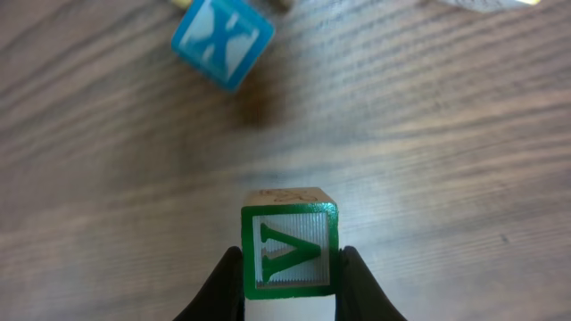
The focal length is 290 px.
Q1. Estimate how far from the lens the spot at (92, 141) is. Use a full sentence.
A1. The distance between the lens and the spot at (92, 141) is 15.6cm.

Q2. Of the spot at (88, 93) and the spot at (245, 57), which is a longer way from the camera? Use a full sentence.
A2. Given the spot at (88, 93) and the spot at (245, 57), the farther one from the lens is the spot at (88, 93).

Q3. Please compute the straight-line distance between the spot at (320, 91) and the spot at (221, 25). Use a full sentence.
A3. The straight-line distance between the spot at (320, 91) and the spot at (221, 25) is 6.1cm.

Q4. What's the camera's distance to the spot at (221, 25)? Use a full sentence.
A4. From where the picture was taken, the spot at (221, 25) is about 10.8cm away.

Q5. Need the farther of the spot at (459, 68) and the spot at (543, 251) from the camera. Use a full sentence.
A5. Between the spot at (459, 68) and the spot at (543, 251), the object deeper in the scene is the spot at (543, 251).

